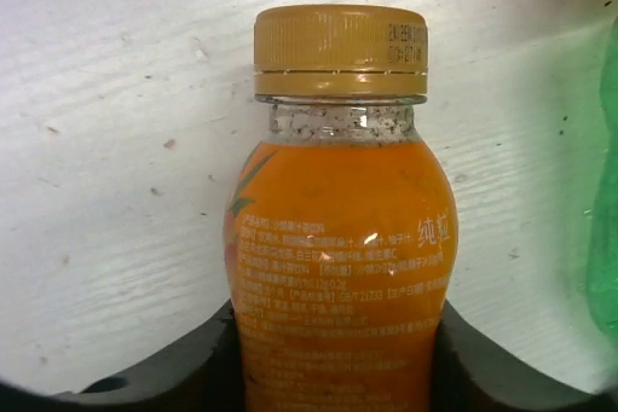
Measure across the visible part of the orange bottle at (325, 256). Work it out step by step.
Actual size ~ 5.3 cm
Endpoints: (225, 245), (452, 270)
Size in pixels = sqrt((452 - 225)**2 + (270 - 245)**2) = 228 px
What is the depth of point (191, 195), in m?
0.15
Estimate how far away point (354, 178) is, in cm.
9.8
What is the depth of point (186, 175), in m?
0.15
